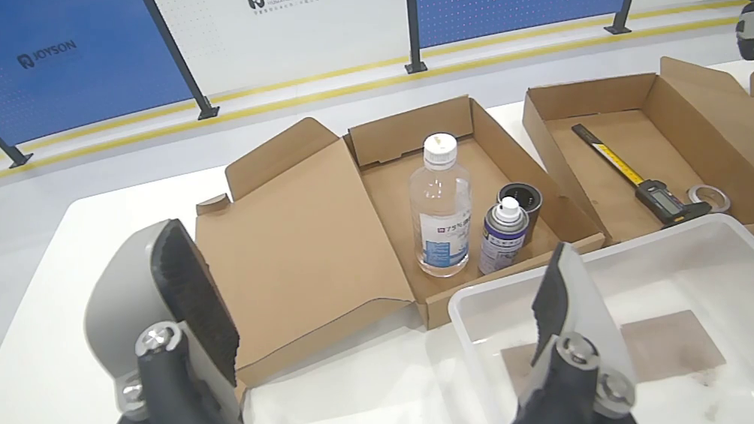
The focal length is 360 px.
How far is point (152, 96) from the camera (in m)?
2.376
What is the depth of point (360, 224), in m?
0.445
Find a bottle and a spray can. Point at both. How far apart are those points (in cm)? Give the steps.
Bottle: at (440, 188), depth ≈ 34.9 cm
Spray can: at (507, 221), depth ≈ 36.2 cm
Gap across the image ≈ 7.7 cm
Depth gap = 36.2 - 34.9 = 1.3 cm
Total distance = √(gap across the image² + depth gap²) = √(7.7² + 1.3²) = 7.8 cm
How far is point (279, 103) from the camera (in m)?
2.361
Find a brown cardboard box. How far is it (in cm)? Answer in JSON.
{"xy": [309, 257], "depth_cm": 44.6}
